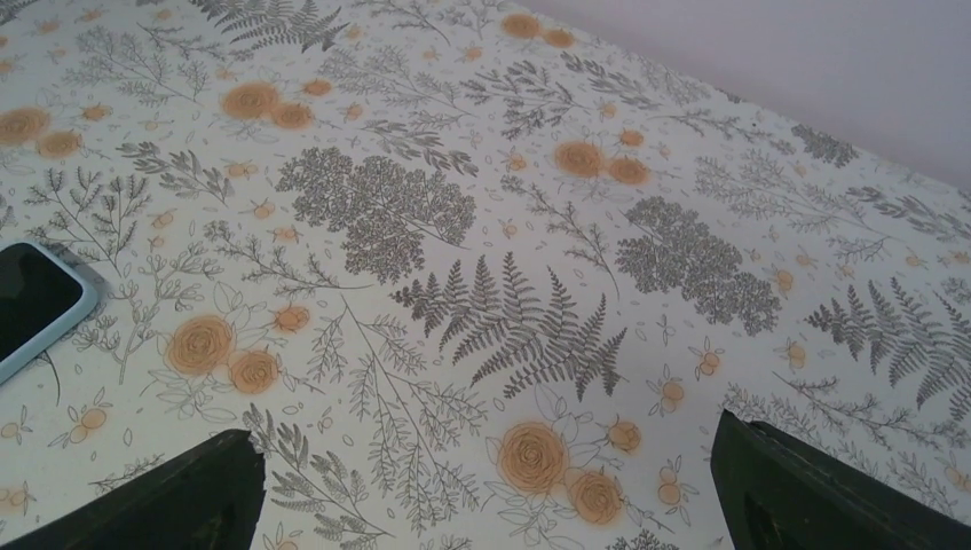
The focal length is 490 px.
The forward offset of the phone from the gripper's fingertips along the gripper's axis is 7.4 inches.
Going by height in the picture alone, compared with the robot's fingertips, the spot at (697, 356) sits higher.
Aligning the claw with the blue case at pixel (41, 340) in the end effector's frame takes 10.8 inches to the left and 3.4 inches down.
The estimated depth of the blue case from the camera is 11.5 inches.
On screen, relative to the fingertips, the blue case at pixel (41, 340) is higher.
